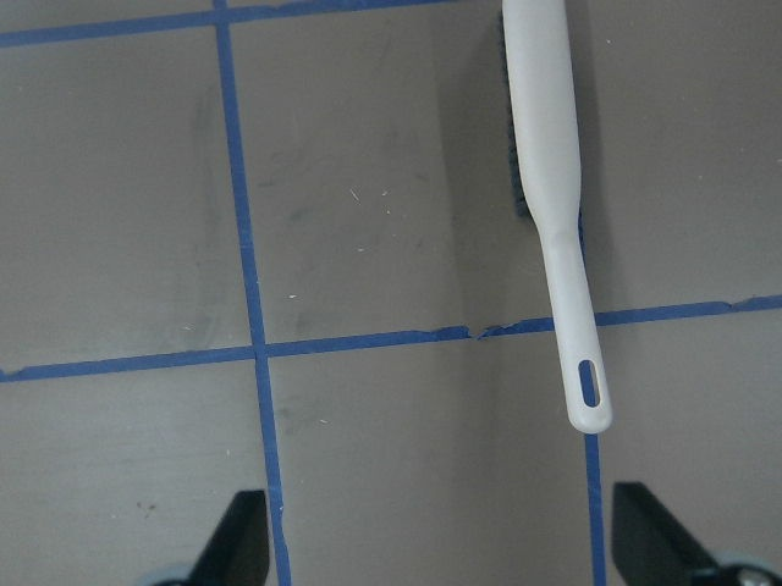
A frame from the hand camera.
Grasp planning: width of the brush handle at column 568, row 289?
2.4 centimeters
